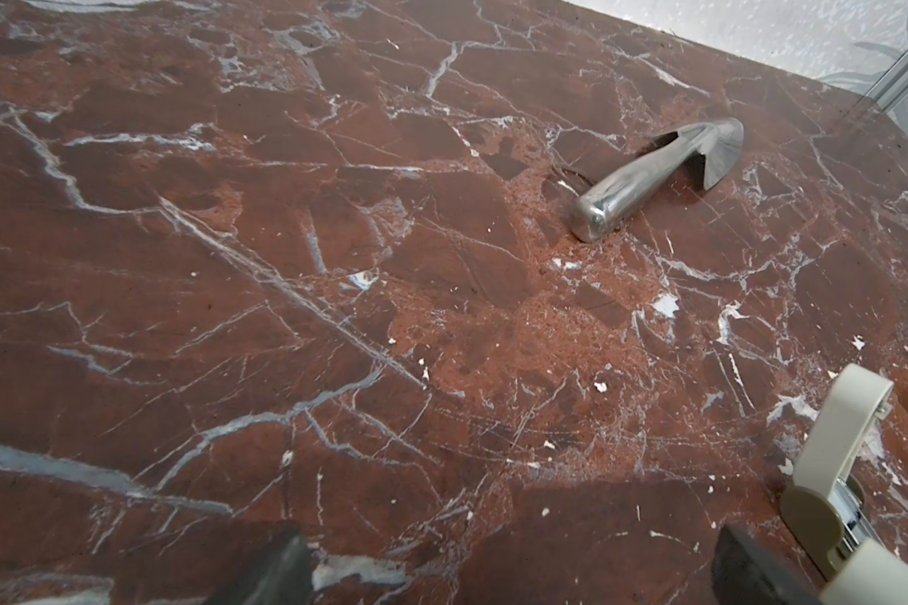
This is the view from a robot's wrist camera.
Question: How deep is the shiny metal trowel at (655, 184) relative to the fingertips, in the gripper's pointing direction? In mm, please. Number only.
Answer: 228

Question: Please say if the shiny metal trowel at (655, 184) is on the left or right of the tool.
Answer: right

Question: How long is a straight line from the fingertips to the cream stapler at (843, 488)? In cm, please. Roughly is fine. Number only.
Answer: 19

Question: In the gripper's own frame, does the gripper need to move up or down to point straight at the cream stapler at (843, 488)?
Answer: down

